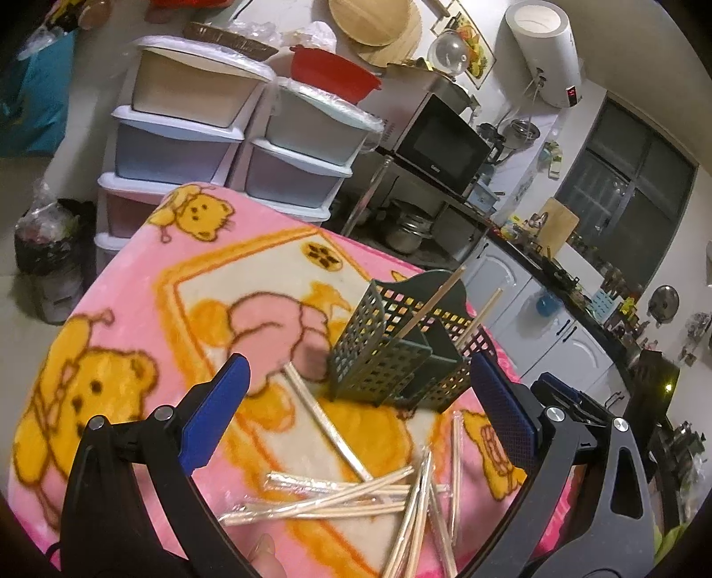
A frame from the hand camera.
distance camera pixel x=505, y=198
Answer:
179.1 cm
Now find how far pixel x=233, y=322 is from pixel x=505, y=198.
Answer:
208.5 cm
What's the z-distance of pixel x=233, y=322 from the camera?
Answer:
29.7 cm
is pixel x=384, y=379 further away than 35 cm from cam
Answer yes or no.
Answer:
no
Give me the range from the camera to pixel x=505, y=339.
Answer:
159.9 cm
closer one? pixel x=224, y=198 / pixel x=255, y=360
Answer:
pixel x=255, y=360
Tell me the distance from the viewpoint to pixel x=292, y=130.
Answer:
59.9 cm
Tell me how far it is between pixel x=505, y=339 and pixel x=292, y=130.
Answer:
169.9 cm
